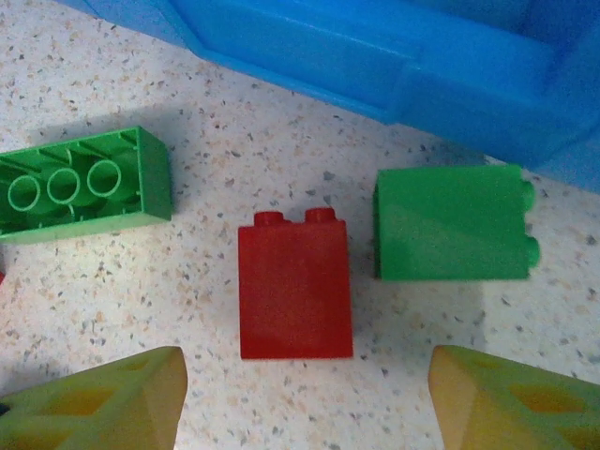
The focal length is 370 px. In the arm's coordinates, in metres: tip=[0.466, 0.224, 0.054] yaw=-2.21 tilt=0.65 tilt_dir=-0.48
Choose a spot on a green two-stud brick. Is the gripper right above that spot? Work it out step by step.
Green two-stud brick: pixel (450, 224)
Spot straight below the gripper: (309, 360)
Error right in the picture ~ 0.039 m
Error up in the picture ~ 0.036 m
Picture right, in the arm's axes = (cos(yaw), sin(yaw)) = (cos(-2.21), sin(-2.21)) = (-0.597, -0.803)
Picture up, in the arm's axes = (-sin(yaw), cos(yaw)) = (0.803, -0.597)
Move = error right * picture right + error up * picture up = 0.039 * (-0.597, -0.803) + 0.036 * (0.803, -0.597) = (0.006, -0.053) m
Target = tip + move = (0.466, 0.224) + (0.006, -0.053) = (0.472, 0.171) m
Length of the move = sqrt(0.006**2 + (-0.053)**2) = 0.053 m
Lined up (within 0.02 m)? 0.053 >= 0.02, so no
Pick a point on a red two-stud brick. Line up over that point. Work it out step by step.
Red two-stud brick: pixel (295, 286)
Spot straight below the gripper: (309, 360)
Error right in the picture ~ -0.004 m
Error up in the picture ~ 0.020 m
Picture right, in the arm's axes = (cos(yaw), sin(yaw)) = (cos(-2.21), sin(-2.21)) = (-0.597, -0.803)
Picture up, in the arm's axes = (-sin(yaw), cos(yaw)) = (0.803, -0.597)
Move = error right * picture right + error up * picture up = -0.004 * (-0.597, -0.803) + 0.020 * (0.803, -0.597) = (0.018, -0.009) m
Target = tip + move = (0.466, 0.224) + (0.018, -0.009) = (0.484, 0.215) m
Length of the move = sqrt(0.018**2 + (-0.009)**2) = 0.02012 m
Already lined up (within 0.02 m)? 0.02012 >= 0.02, so no
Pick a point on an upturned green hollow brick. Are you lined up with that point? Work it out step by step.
Upturned green hollow brick: pixel (85, 183)
Spot straight below the gripper: (309, 360)
Error right in the picture ~ -0.082 m
Error up in the picture ~ 0.059 m
Picture right, in the arm's axes = (cos(yaw), sin(yaw)) = (cos(-2.21), sin(-2.21)) = (-0.597, -0.803)
Picture up, in the arm's axes = (-sin(yaw), cos(yaw)) = (0.803, -0.597)
Move = error right * picture right + error up * picture up = -0.082 * (-0.597, -0.803) + 0.059 * (0.803, -0.597) = (0.096, 0.031) m
Target = tip + move = (0.466, 0.224) + (0.096, 0.031) = (0.562, 0.255) m
Length of the move = sqrt(0.096**2 + 0.031**2) = 0.101 m
Lined up (within 0.02 m)? 0.101 >= 0.02, so no
